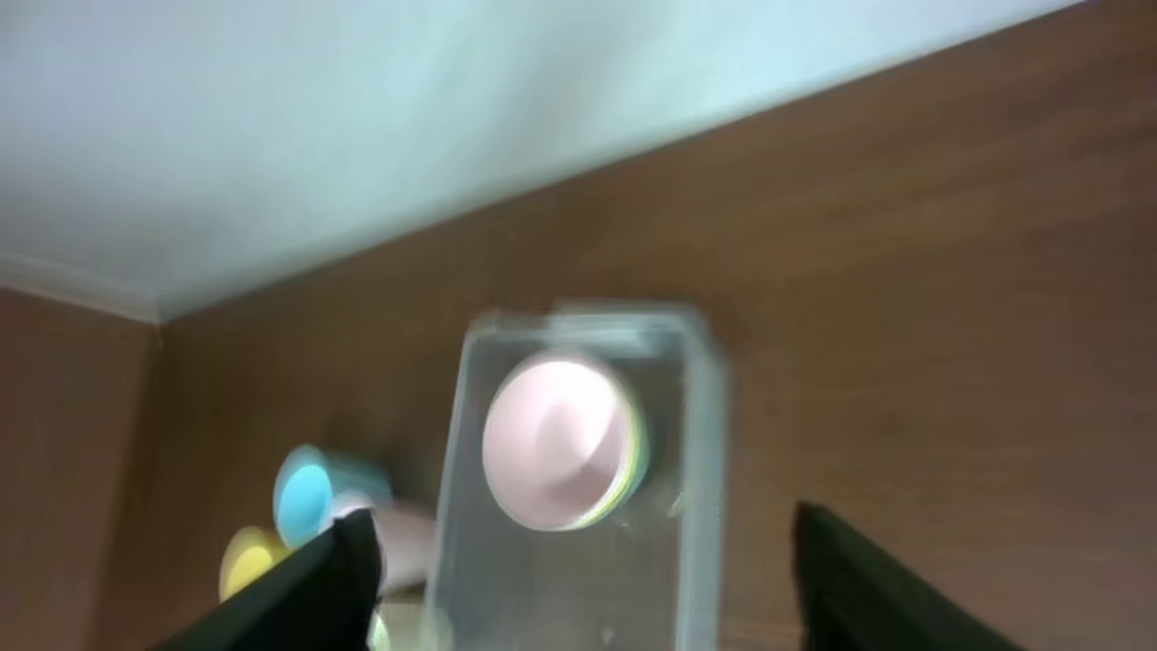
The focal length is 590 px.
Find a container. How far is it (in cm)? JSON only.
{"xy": [604, 586], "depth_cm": 44.7}
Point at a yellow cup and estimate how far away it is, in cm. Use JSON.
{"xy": [255, 552], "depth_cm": 56.0}
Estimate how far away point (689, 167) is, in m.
0.508
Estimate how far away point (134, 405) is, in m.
0.933
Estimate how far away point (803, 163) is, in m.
0.454
